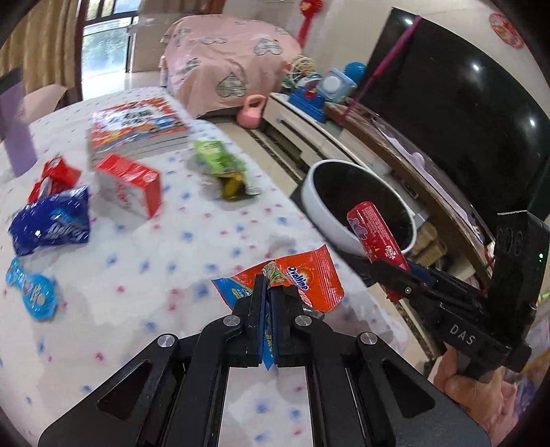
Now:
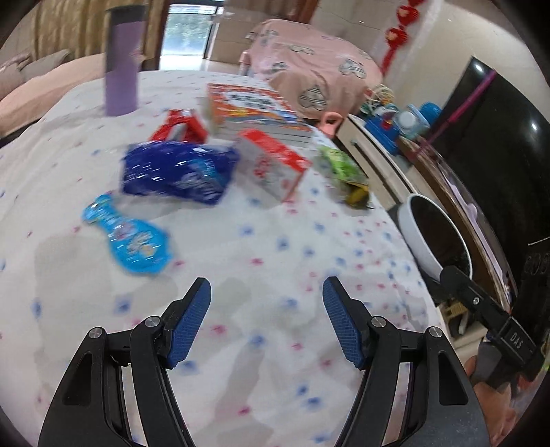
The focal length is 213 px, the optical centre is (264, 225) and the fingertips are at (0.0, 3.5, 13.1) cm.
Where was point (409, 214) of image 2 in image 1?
[310, 187]
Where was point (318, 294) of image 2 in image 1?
[181, 311]
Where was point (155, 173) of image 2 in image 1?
[33, 232]
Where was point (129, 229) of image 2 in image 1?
[29, 284]
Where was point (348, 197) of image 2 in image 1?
[222, 191]
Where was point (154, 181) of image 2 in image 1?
[36, 238]
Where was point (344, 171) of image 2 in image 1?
[221, 162]
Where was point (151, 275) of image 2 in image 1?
[49, 319]
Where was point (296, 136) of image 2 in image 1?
[169, 141]
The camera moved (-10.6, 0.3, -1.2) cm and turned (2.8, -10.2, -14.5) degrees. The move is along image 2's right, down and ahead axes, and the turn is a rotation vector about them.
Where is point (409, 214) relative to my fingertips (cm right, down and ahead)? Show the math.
Match in image 1: (310, 187)
Lens distortion: too large to triangulate
Depth by eye ~ 27.0 cm
Right of the camera ~ 22.3 cm
Down from the camera ~ -1.7 cm
From the fingertips = (right, down, depth) - fingertips = (22.3, -1.7, 27.0) - (0.0, 3.5, 13.1) = (22.3, -5.2, 13.9) cm
Between the fingers? no
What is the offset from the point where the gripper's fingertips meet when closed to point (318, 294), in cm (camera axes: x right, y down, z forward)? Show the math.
Match in image 1: (181, 311)
Lens distortion: too large to triangulate
Depth by eye ~ 18.1 cm
Right of the camera ~ 4.9 cm
Down from the camera ~ 6.2 cm
From the fingertips = (right, down, depth) - fingertips = (4.9, 6.2, 18.1) - (0.0, 3.5, 13.1) = (4.9, 2.7, 5.0) cm
Between the fingers? no
